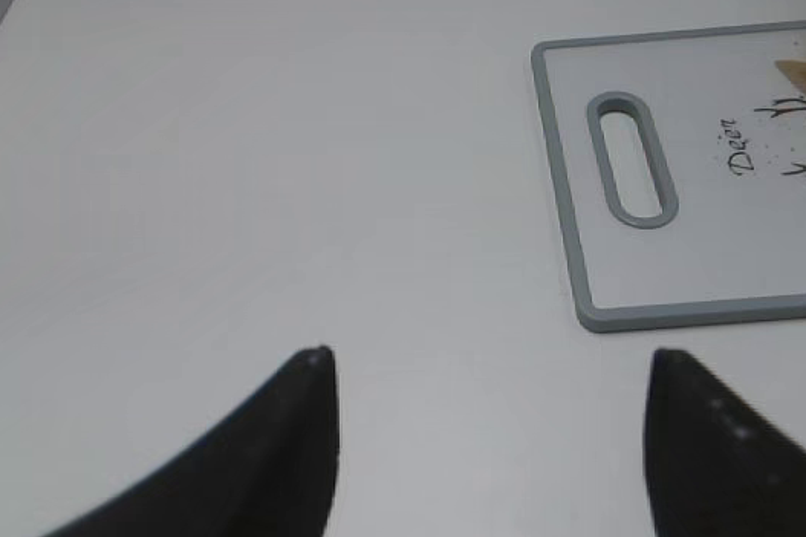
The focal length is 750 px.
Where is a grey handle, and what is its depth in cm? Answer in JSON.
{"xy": [627, 104], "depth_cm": 48.0}
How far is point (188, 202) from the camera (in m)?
0.451
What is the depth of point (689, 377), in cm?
10.5
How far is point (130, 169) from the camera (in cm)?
47.1
